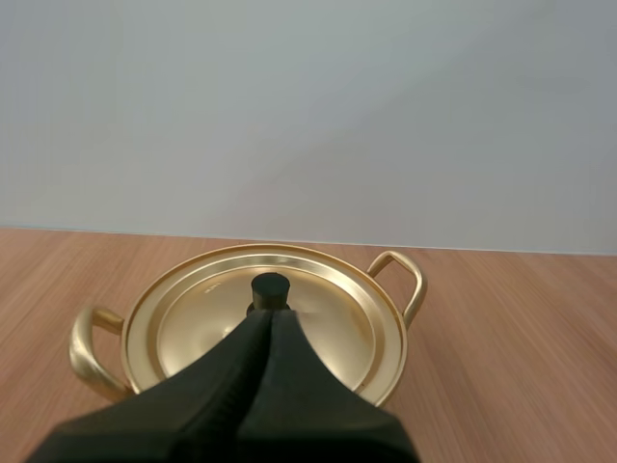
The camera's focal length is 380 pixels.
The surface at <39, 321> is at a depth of 0.30 m.
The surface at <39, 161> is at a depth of 0.37 m.
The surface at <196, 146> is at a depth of 0.38 m.
